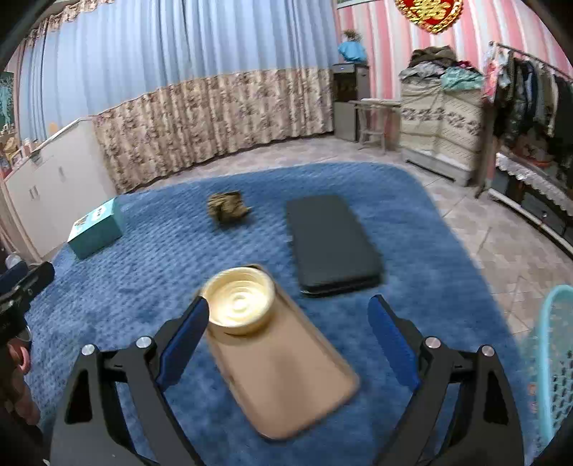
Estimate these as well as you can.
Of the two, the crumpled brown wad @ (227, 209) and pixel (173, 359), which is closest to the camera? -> pixel (173, 359)
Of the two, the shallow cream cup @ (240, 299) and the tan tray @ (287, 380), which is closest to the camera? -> the tan tray
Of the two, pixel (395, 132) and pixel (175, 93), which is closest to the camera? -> pixel (175, 93)
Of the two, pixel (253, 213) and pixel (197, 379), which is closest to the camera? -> pixel (197, 379)
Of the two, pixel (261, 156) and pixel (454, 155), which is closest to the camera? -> pixel (454, 155)
